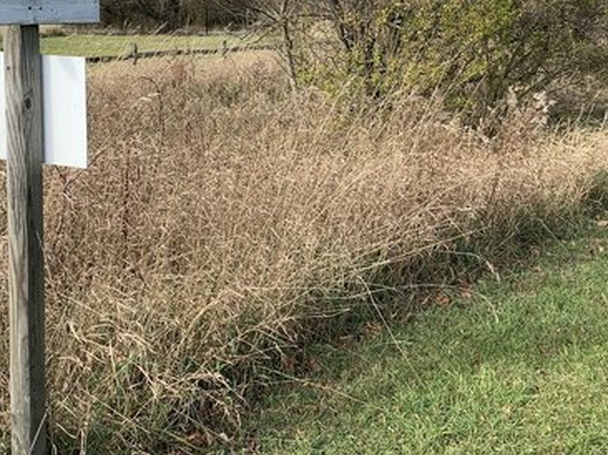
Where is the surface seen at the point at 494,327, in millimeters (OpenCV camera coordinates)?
(1031, 532, 4349)

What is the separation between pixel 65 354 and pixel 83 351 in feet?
0.24

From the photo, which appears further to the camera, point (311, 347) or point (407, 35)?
point (407, 35)

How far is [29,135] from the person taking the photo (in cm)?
240

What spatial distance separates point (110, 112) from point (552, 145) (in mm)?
4128

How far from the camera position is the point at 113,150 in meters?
4.85

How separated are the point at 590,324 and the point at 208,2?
81.5ft

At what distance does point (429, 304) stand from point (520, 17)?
4885 millimetres

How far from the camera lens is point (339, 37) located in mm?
8116

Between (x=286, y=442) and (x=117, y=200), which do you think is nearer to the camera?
(x=286, y=442)

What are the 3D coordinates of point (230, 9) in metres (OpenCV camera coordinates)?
(-1.41, -4.16, 14.28)

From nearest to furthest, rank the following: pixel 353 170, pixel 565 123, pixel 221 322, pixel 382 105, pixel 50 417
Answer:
1. pixel 50 417
2. pixel 221 322
3. pixel 353 170
4. pixel 382 105
5. pixel 565 123

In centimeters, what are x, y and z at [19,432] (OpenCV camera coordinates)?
(-97, 69, 270)

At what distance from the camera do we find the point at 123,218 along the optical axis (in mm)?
4149

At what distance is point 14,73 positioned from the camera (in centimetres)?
235

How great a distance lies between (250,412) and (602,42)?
27.8 feet

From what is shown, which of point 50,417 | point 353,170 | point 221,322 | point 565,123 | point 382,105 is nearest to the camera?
point 50,417

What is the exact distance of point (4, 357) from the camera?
317 cm

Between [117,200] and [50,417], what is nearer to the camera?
[50,417]

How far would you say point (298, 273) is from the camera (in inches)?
164

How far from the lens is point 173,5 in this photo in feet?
109

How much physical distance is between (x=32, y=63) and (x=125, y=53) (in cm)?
1227

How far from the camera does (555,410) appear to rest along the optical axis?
3.49 meters
